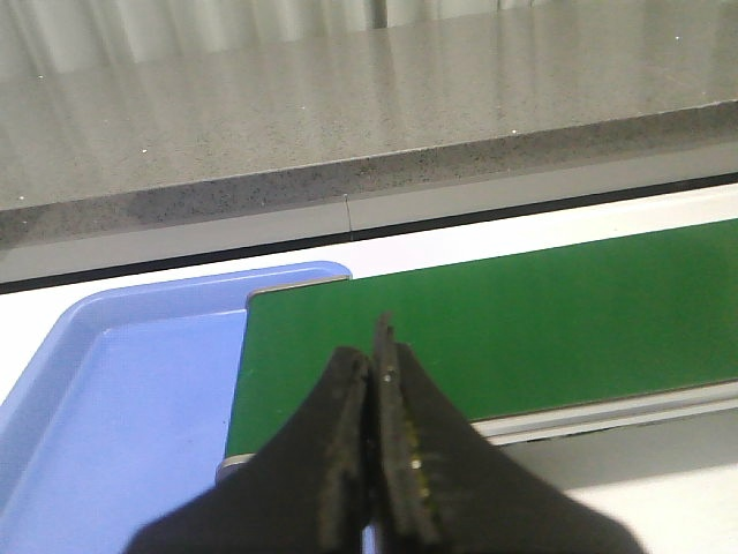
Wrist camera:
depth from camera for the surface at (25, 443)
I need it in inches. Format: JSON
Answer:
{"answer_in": 16.0}
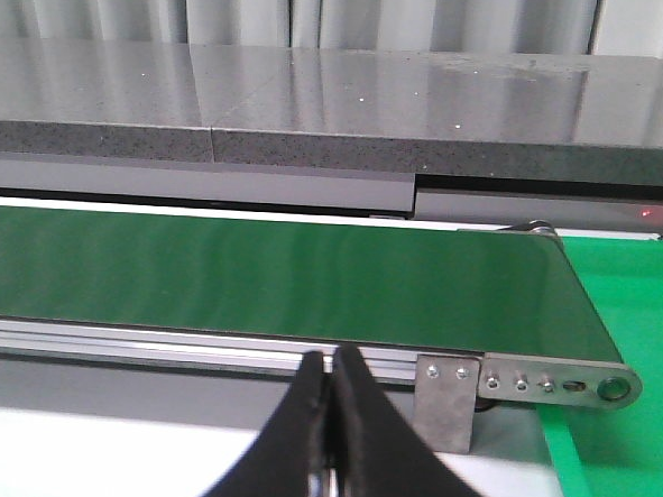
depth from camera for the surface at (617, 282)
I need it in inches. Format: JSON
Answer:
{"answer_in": 19.4}
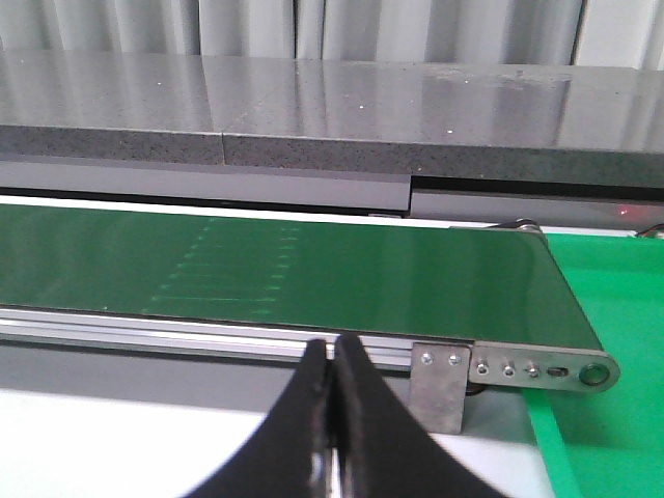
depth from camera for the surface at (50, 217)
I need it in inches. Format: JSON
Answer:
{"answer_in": 17.6}
